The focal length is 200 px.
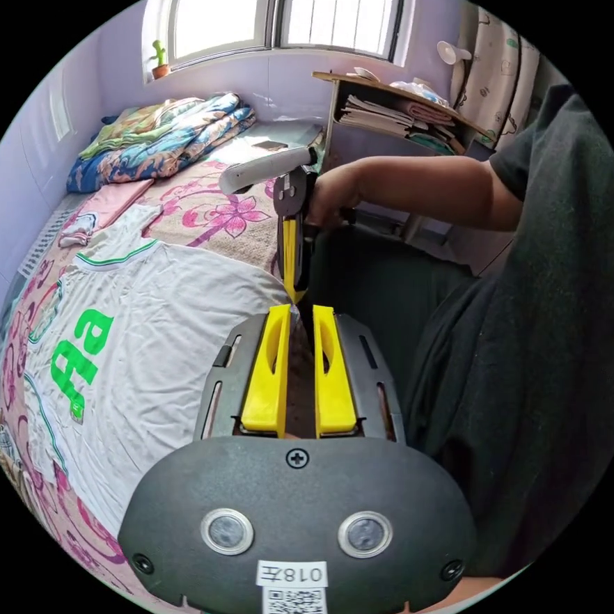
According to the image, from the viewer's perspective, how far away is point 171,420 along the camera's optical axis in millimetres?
437

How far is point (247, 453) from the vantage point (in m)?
0.047

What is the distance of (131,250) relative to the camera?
0.739 metres

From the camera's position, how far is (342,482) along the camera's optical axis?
0.132ft

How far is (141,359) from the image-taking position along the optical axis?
51.8 cm

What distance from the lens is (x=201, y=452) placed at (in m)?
0.045

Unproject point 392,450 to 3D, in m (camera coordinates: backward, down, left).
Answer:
(-0.047, 0.044, -0.026)

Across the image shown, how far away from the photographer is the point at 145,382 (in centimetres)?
48.3

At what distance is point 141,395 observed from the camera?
46.0cm

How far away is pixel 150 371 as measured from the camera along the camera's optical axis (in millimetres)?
504
